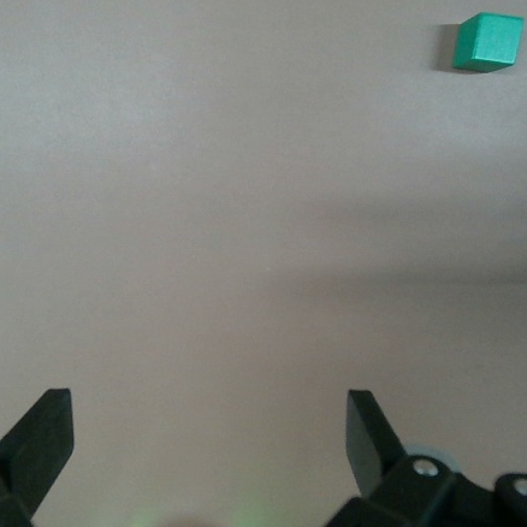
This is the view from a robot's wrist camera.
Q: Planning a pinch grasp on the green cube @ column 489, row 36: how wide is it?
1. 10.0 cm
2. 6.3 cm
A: 2
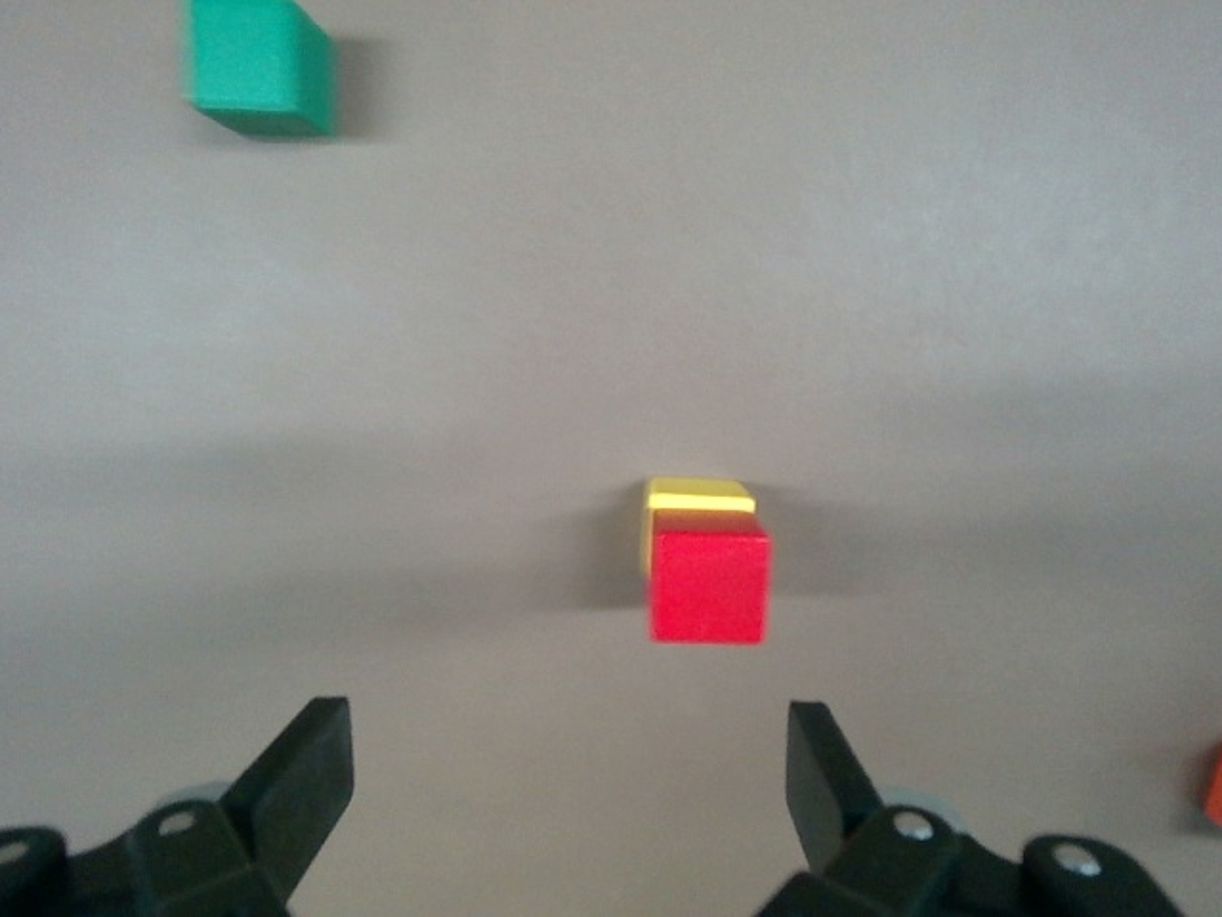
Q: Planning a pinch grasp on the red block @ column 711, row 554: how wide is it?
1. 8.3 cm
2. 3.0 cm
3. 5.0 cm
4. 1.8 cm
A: 3
